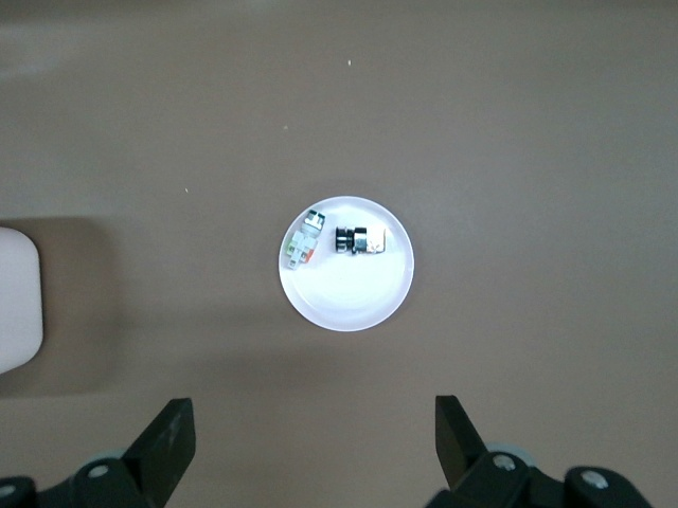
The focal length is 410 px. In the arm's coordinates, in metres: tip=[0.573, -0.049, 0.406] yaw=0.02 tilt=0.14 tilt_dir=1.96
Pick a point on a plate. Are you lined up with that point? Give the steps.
Plate: pixel (346, 291)
Where the gripper would land: (346, 301)
Offset right in the picture ≈ 0.001 m
Offset up in the picture ≈ 0.014 m
Picture right, in the arm's axes = (cos(yaw), sin(yaw)) = (cos(0.02), sin(0.02)) = (1.000, 0.020)
Picture up, in the arm's axes = (-sin(yaw), cos(yaw)) = (-0.020, 1.000)
Move = offset right × picture right + offset up × picture up = 0.001 × (1.000, 0.020) + 0.014 × (-0.020, 1.000) = (0.001, 0.014) m
Goal = tip + move = (0.573, -0.049) + (0.001, 0.014) = (0.574, -0.035) m
Distance to move = √(0.001² + 0.014²) = 0.014 m
Lined up (within 0.02 m)? 0.014 < 0.02, so yes
